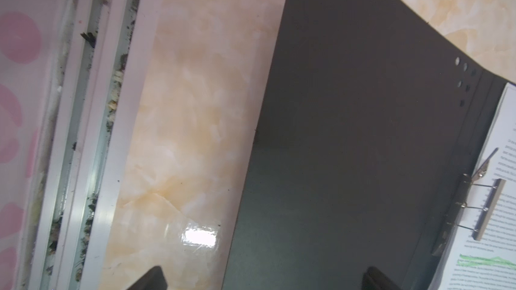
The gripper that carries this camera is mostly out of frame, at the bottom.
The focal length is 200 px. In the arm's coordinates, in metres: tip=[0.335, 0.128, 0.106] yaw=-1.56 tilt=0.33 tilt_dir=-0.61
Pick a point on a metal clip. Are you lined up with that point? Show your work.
Metal clip: pixel (488, 207)
Where the gripper would land: (240, 199)
Offset right in the image ≈ 0.272 m
Offset up in the image ≈ -0.021 m
Image right, in the arm's axes = (cos(yaw), sin(yaw)) = (cos(-1.56), sin(-1.56)) = (0.011, -1.000)
Image up, in the arm's axes = (-sin(yaw), cos(yaw)) = (1.000, 0.011)
Move = offset right · image right + offset up · image up = 0.272 · (0.011, -1.000) + (-0.021) · (1.000, 0.011) = (-0.018, -0.272) m
Goal = tip + move = (0.335, 0.128) + (-0.018, -0.272) = (0.317, -0.144) m
Length of the move = √((-0.018)² + (-0.272)²) = 0.273 m
Lined up (within 0.02 m)? 0.273 ≥ 0.02, so no
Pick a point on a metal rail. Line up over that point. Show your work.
Metal rail: pixel (83, 138)
Where the gripper would land: (240, 199)
Offset right in the image ≈ -0.127 m
Offset up in the image ≈ 0.053 m
Image right, in the arm's axes = (cos(yaw), sin(yaw)) = (cos(-1.56), sin(-1.56)) = (0.011, -1.000)
Image up, in the arm's axes = (-sin(yaw), cos(yaw)) = (1.000, 0.011)
Move = offset right · image right + offset up · image up = -0.127 · (0.011, -1.000) + 0.053 · (1.000, 0.011) = (0.052, 0.128) m
Goal = tip + move = (0.335, 0.128) + (0.052, 0.128) = (0.387, 0.256) m
Length of the move = √(0.052² + 0.128²) = 0.138 m
Already lined up (within 0.02 m)? 0.138 ≥ 0.02, so no
